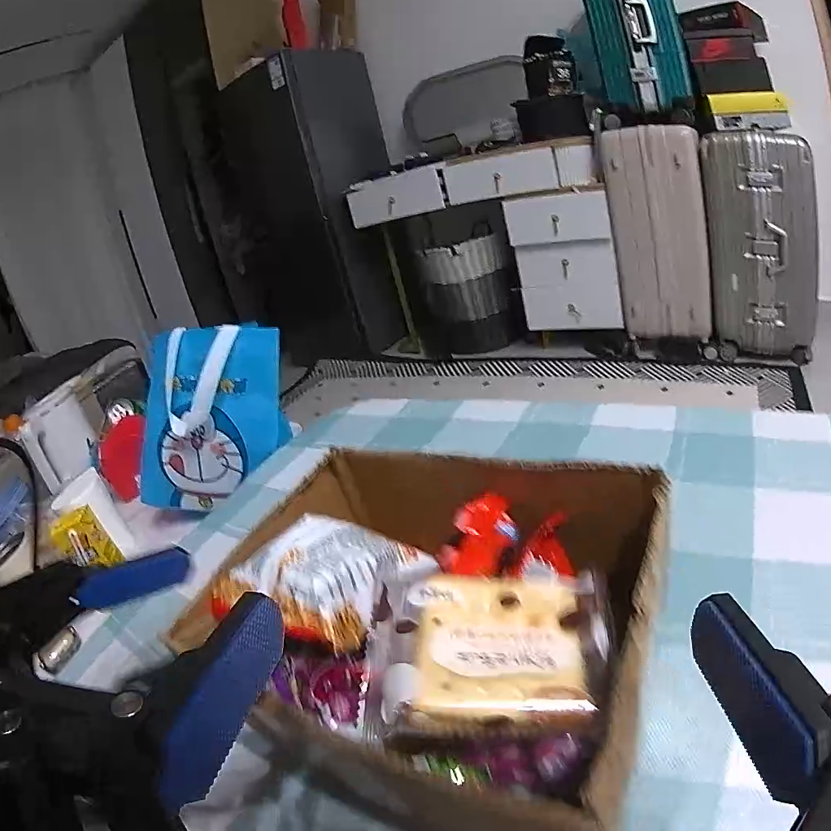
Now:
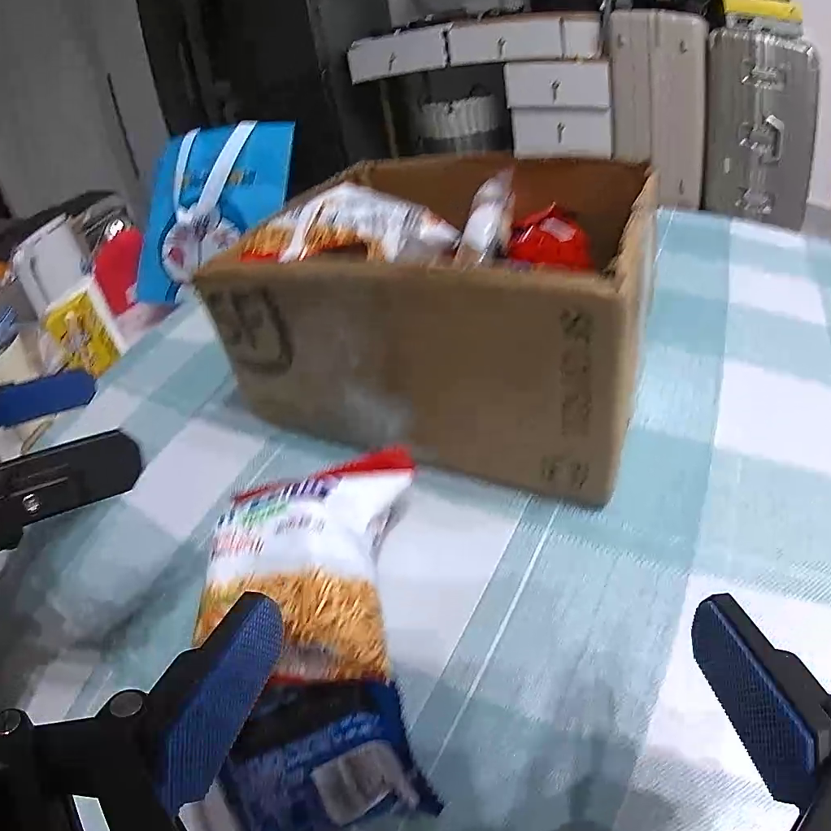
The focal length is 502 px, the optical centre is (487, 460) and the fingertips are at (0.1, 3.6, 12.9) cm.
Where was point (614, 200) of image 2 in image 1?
[625, 506]
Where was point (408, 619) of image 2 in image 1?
out of view
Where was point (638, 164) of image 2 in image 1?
[650, 470]
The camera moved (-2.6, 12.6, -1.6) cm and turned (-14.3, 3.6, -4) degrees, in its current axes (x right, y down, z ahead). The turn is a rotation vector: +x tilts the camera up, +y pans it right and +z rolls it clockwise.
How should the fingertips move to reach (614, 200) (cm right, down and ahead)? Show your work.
Match in image 1: (625, 506)
Lens distortion: too large to triangulate
Depth ≈ 26.7 cm
Right of the camera ≈ 7.6 cm
Down from the camera ≈ -15.7 cm
From the fingertips = (right, down, depth) - fingertips = (7.6, -15.7, 26.7) - (0.1, 3.6, 12.9) = (7.5, -19.3, 13.8) cm
Would the fingertips close on that exact spot? no
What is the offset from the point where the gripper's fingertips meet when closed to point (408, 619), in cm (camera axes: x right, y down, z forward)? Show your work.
Match in image 1: out of view, so can't triangulate
Depth ≈ 19.8 cm
Right of the camera ≈ -3.3 cm
Down from the camera ≈ 6.6 cm
From the fingertips = (right, down, depth) - fingertips = (-3.3, 6.6, 19.8) - (0.1, 3.6, 12.9) = (-3.4, 3.0, 6.9) cm
Would the fingertips close on that exact spot? no
